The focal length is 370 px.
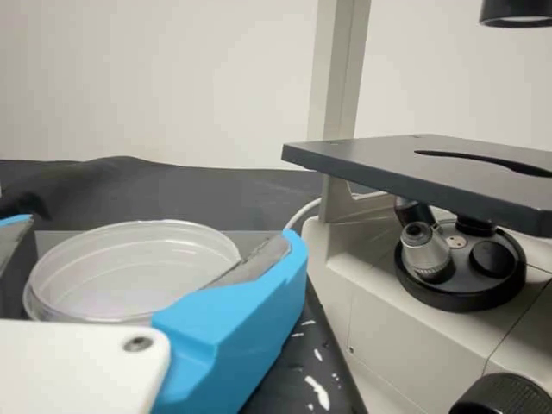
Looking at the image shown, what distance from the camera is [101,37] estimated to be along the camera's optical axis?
94.9cm

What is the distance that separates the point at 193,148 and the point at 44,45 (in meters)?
0.453

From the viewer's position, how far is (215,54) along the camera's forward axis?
920 mm

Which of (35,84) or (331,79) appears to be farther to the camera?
(35,84)

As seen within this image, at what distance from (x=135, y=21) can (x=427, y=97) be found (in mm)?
712

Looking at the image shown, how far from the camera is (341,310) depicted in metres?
0.292

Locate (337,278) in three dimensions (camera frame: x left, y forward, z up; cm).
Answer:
(-4.7, 29.0, -5.6)

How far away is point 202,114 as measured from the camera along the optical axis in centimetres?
98.9

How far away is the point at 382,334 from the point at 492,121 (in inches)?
25.55

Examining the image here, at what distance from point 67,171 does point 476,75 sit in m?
0.766

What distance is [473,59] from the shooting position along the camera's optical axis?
742 mm

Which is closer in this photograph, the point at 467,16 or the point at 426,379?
the point at 426,379

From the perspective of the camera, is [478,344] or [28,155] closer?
[478,344]

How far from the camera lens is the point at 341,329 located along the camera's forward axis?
0.295 metres

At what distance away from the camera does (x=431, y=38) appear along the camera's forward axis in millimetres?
790

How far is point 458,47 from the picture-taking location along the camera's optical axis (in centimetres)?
75.7

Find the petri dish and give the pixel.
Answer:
(129, 268)

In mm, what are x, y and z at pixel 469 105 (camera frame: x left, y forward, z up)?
(-390, 768, 204)
